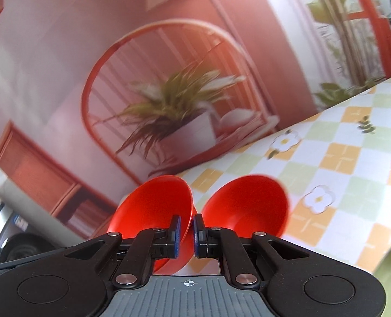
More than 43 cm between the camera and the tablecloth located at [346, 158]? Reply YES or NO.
NO

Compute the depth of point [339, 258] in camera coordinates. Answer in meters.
0.159 m

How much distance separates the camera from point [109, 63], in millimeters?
365 mm

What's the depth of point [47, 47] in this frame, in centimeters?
30.9 cm

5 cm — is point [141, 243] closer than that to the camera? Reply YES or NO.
NO

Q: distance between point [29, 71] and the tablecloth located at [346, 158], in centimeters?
64.4 cm

